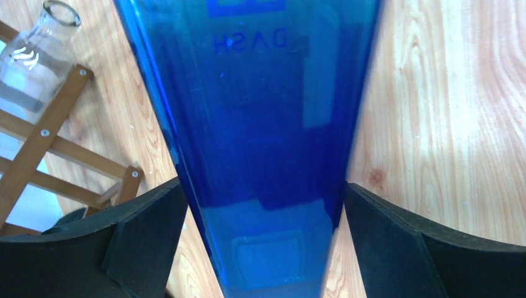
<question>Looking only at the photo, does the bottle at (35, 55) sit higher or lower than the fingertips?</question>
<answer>higher</answer>
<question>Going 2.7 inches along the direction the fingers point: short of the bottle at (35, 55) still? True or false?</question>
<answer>true</answer>
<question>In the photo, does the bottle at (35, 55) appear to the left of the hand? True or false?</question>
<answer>true</answer>
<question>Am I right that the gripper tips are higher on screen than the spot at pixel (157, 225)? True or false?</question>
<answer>true</answer>
